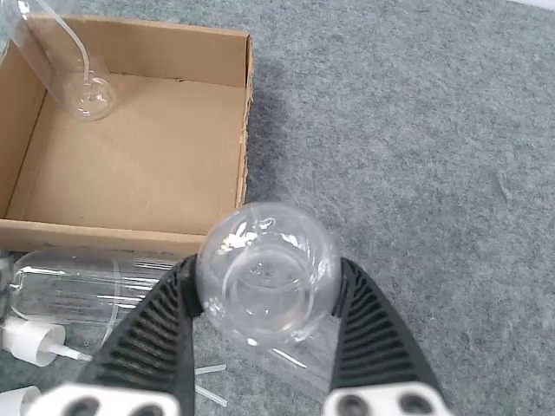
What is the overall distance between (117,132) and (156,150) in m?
0.036

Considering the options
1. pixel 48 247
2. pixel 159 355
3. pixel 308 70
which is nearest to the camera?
pixel 159 355

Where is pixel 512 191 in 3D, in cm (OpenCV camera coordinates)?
(19.7, -1.5, 34.2)

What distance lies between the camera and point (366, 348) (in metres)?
0.092

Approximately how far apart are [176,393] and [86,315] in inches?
7.97

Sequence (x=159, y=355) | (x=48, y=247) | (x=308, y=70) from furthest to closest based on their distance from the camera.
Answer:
(x=308, y=70), (x=48, y=247), (x=159, y=355)

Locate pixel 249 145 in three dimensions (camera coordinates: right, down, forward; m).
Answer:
(-0.031, -0.055, 0.337)

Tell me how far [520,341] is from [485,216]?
101 millimetres

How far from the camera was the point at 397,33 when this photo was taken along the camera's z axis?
0.413 m

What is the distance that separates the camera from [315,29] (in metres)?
0.407

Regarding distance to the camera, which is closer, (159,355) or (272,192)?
(159,355)

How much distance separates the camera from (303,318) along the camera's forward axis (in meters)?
0.122

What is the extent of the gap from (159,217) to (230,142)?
0.284ft

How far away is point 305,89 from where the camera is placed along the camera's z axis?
0.369m

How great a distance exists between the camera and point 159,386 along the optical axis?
3.37 inches

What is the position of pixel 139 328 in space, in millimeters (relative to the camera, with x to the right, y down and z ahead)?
(-36, 29, 96)

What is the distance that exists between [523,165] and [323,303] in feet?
1.045

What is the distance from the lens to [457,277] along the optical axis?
0.997 feet

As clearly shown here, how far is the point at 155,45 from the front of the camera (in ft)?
1.052

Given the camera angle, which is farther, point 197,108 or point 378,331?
point 197,108

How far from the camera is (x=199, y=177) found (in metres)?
0.314

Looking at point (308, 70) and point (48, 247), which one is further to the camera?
point (308, 70)

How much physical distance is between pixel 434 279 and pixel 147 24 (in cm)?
29.5
